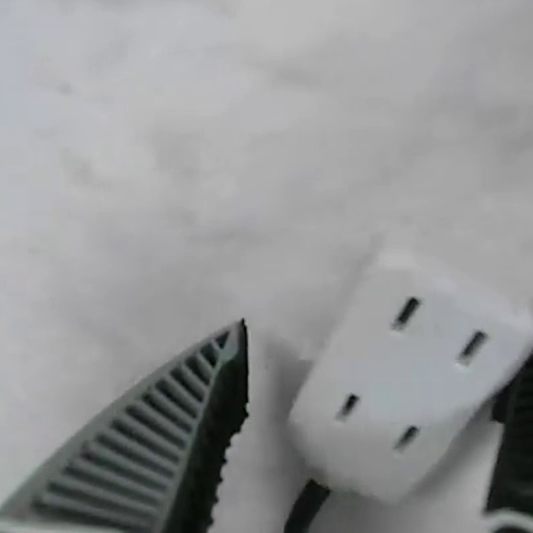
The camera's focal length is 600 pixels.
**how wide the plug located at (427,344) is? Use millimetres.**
27 millimetres

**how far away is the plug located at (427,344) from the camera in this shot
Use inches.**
3.9 inches

